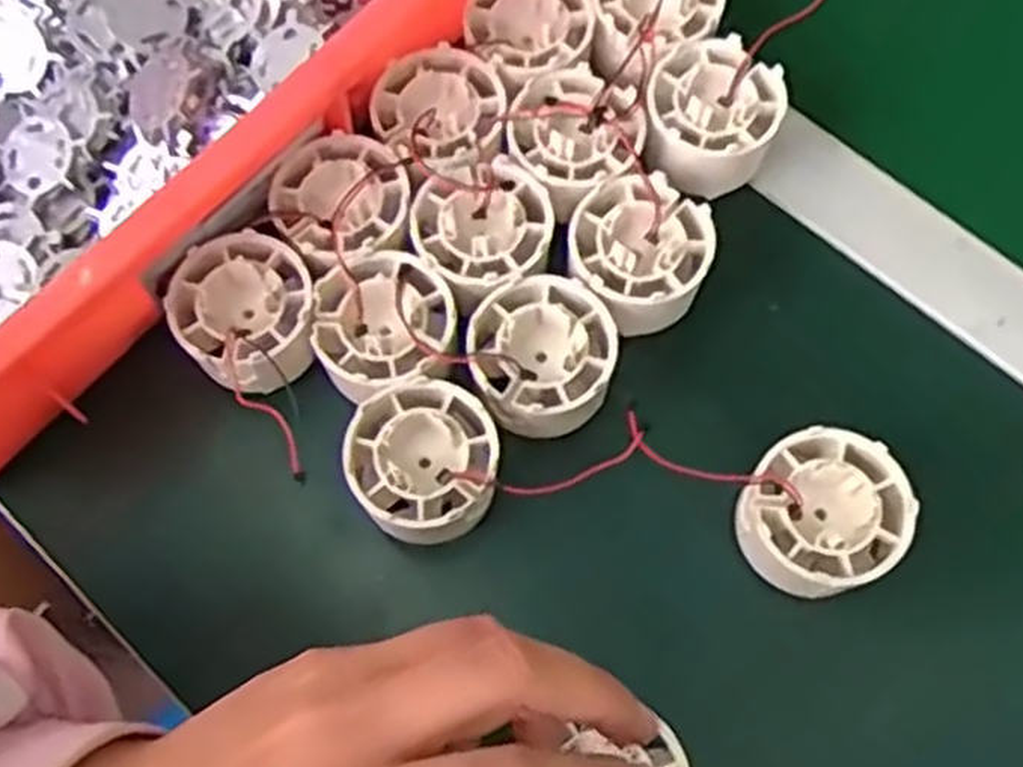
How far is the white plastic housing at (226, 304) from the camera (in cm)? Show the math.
Edge pixels: (244, 229), (244, 393)
Real size ≈ 6.2 cm
Size in the image = 393 − 229 = 164 px
Focal length ≈ 990 px
Depth = focal length × real size / size in the image = 990 × 6.2 / 164 = 37.4 cm
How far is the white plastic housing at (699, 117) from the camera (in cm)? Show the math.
Edge pixels: (712, 37), (712, 200)
Real size ≈ 6.5 cm
Size in the image = 200 − 37 = 163 px
Depth = focal length × real size / size in the image = 990 × 6.5 / 163 = 39.5 cm
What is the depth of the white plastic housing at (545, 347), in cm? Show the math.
Edge pixels: (545, 273), (545, 439)
Real size ≈ 6.0 cm
Size in the image = 439 − 273 = 166 px
Depth = focal length × real size / size in the image = 990 × 6.0 / 166 = 35.8 cm
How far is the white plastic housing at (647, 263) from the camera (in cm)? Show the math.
Edge pixels: (637, 174), (637, 337)
Real size ≈ 6.2 cm
Size in the image = 337 − 174 = 163 px
Depth = focal length × real size / size in the image = 990 × 6.2 / 163 = 37.7 cm
